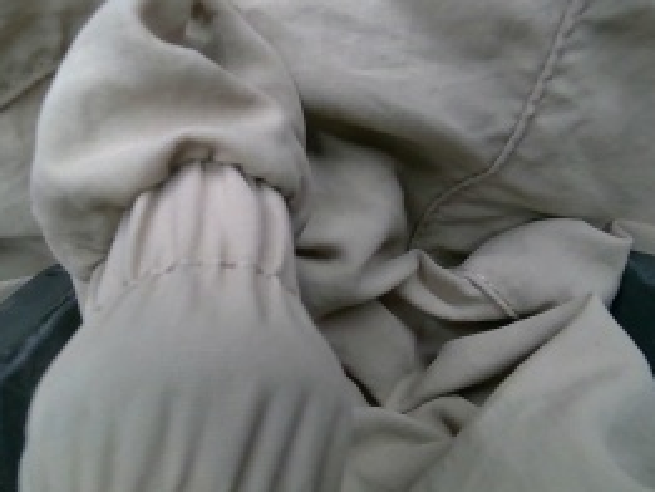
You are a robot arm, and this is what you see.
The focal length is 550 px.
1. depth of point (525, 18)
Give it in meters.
That's 0.083m.
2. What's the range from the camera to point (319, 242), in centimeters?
It's about 8.5cm away.
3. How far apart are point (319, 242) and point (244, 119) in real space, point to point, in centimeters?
Approximately 2.4cm.
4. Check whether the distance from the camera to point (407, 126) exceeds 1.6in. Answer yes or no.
yes
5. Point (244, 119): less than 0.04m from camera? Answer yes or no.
no
